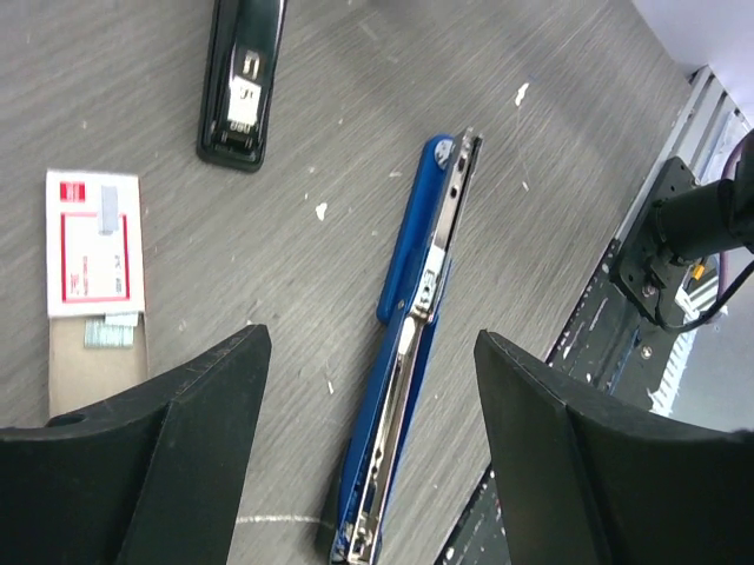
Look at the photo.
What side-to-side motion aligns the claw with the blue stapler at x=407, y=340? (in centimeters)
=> 1.9 cm right to line up with the blue stapler at x=407, y=340.
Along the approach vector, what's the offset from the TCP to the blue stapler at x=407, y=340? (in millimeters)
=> Estimated 62 mm.
